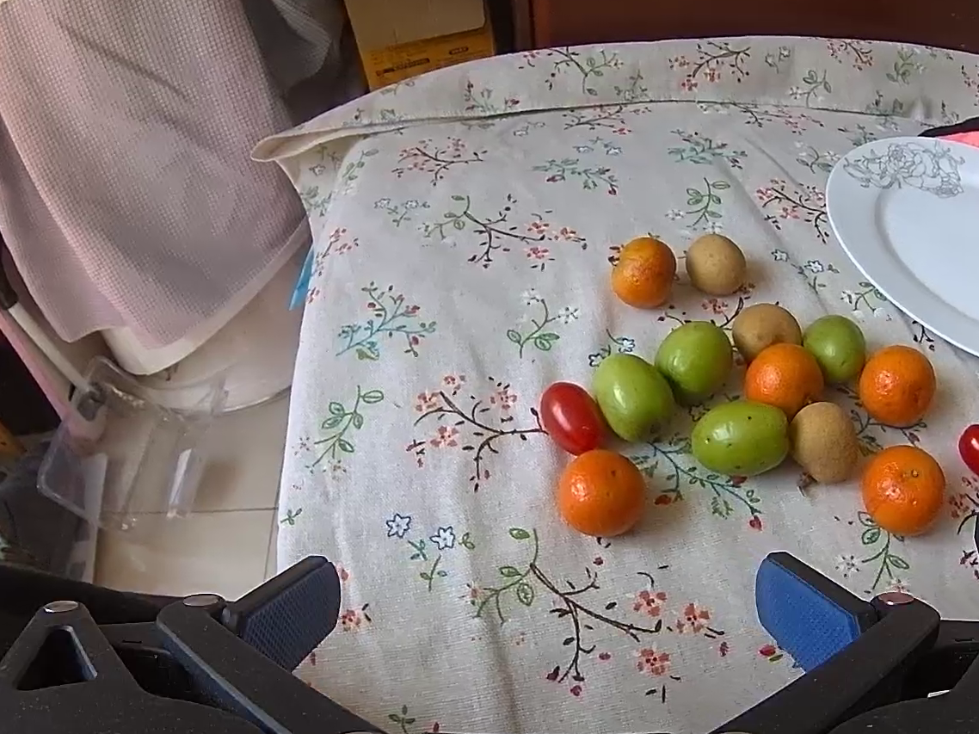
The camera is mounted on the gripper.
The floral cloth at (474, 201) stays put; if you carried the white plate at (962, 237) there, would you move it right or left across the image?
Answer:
left
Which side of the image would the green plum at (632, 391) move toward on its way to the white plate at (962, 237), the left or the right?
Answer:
right
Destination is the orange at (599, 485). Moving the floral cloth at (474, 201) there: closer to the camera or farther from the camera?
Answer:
closer
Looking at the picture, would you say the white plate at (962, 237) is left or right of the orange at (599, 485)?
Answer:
right
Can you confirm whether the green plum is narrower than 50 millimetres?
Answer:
Yes.
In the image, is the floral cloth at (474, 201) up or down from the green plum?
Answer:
up
